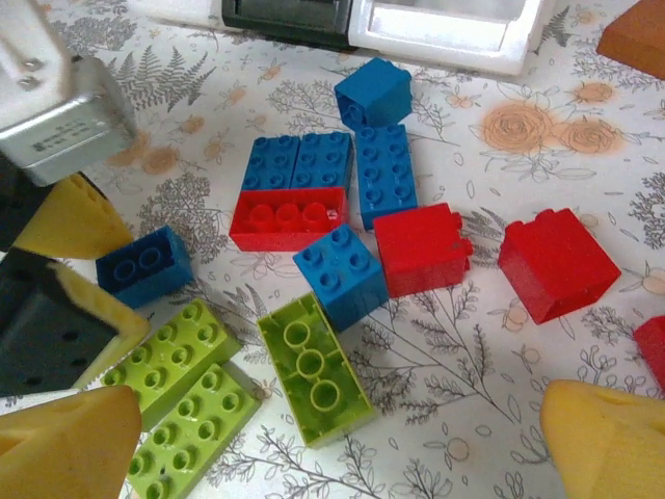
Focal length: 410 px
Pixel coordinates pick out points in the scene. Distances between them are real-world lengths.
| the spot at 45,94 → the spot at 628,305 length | 26 centimetres |
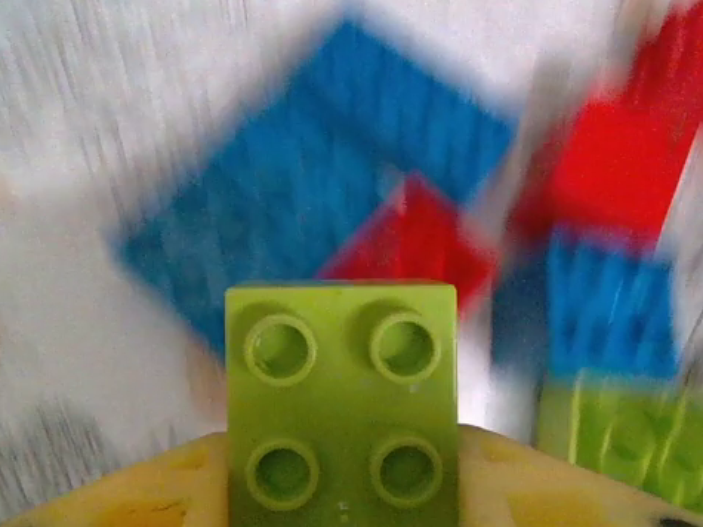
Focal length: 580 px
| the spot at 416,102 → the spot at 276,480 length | 12 centimetres |
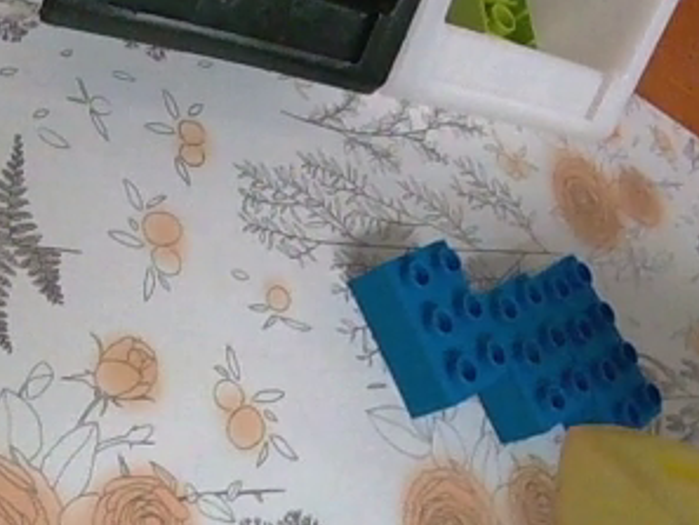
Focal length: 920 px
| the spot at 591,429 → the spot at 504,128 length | 31 centimetres |
